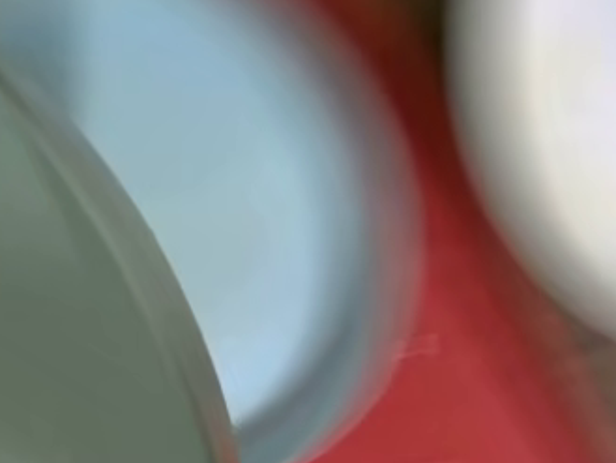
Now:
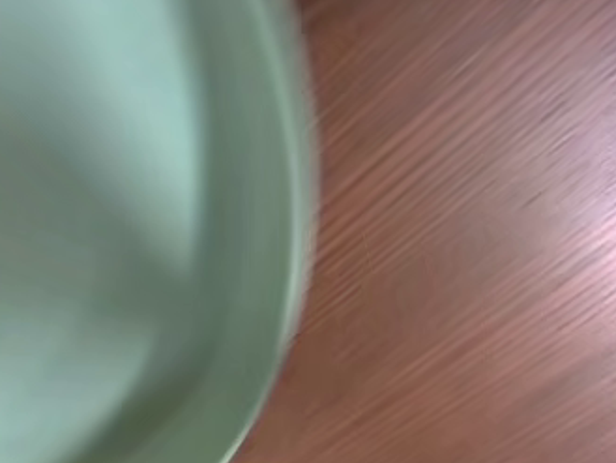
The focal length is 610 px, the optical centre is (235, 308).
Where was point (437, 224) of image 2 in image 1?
out of view
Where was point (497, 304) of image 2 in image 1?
out of view
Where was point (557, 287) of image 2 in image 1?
out of view
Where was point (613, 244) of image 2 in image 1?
out of view
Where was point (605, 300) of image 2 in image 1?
out of view
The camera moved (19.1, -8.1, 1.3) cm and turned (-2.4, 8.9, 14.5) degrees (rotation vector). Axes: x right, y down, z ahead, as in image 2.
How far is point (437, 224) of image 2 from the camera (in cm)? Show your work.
Match in image 1: out of view, so can't triangulate
Depth: about 12.5 cm
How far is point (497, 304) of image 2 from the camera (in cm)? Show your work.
Match in image 1: out of view, so can't triangulate
Depth: about 13.3 cm
